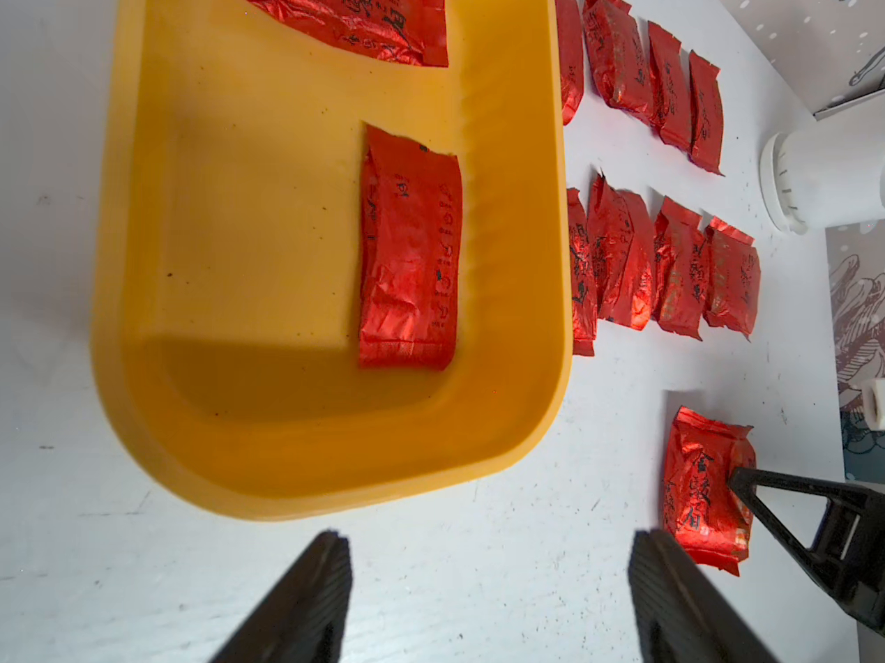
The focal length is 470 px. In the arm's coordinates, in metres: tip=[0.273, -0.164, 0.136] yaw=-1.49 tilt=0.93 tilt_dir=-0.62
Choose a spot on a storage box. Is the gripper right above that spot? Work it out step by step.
Storage box: pixel (239, 235)
Where the gripper would land: (360, 493)
Offset right in the picture ≈ -0.027 m
Offset up in the picture ≈ 0.083 m
Picture right, in the arm's axes = (cos(yaw), sin(yaw)) = (cos(-1.49), sin(-1.49)) = (0.081, -0.997)
Picture up, in the arm's axes = (-sin(yaw), cos(yaw)) = (0.997, 0.081)
Move = offset right * picture right + offset up * picture up = -0.027 * (0.081, -0.997) + 0.083 * (0.997, 0.081) = (0.081, 0.034) m
New position = tip + move = (0.273, -0.164) + (0.081, 0.034) = (0.354, -0.130) m
Length of the move = sqrt(0.081^2 + 0.034^2) = 0.088 m
Lined up (within 0.02 m)? 0.088 >= 0.02, so no
